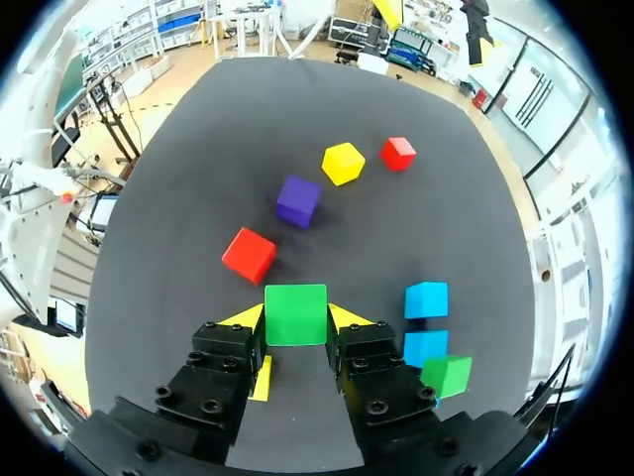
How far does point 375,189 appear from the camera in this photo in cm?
22.0

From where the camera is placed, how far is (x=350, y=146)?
0.666 ft

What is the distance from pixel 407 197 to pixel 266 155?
17.0cm

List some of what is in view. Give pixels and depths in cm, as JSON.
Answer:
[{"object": "red cube", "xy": [249, 254], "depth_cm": 14.6}, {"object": "green cube", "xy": [295, 313], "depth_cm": 9.5}]

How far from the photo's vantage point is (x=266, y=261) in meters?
0.154

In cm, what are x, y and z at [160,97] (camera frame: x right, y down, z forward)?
(-153.4, -143.8, 152.4)

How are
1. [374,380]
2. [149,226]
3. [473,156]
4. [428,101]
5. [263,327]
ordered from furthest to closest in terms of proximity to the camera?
[428,101] > [473,156] > [149,226] > [263,327] > [374,380]

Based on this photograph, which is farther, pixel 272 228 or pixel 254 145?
pixel 254 145

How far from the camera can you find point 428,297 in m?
0.145

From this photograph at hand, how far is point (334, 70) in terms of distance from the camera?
350 millimetres

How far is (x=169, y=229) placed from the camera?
0.581ft

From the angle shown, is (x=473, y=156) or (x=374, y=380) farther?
(x=473, y=156)

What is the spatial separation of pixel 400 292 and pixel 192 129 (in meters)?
0.321

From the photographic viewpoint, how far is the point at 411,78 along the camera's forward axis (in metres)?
2.257

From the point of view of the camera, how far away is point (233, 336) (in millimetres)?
67

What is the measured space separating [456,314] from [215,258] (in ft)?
0.827

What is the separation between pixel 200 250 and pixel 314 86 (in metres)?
0.322

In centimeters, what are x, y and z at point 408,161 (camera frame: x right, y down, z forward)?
(13.0, -8.6, 22.5)
